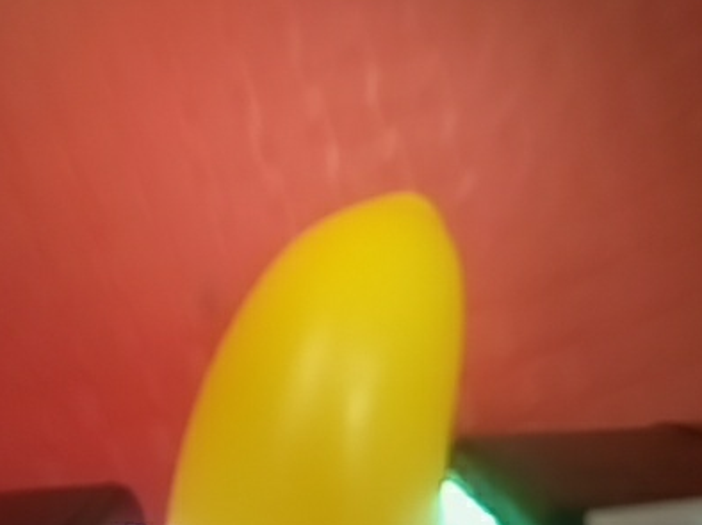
Using depth, how far is the spot at pixel <638, 415> from the spot at pixel <129, 262>?
About 10.1 centimeters.
Checking: how far is the spot at pixel <579, 16> from my camera right now?
It's 12.0 centimeters away.
Checking: how far is the spot at pixel <20, 134> from my camera right now?
9.8 centimeters.
If I'm looking through this camera, how far away is the spot at pixel <129, 262>?
Estimated at 10.0 centimeters.
please estimate depth for the spot at pixel <207, 162>
I'd say 10.4 centimeters.
please estimate depth for the spot at pixel <638, 415>
That's 11.5 centimeters.
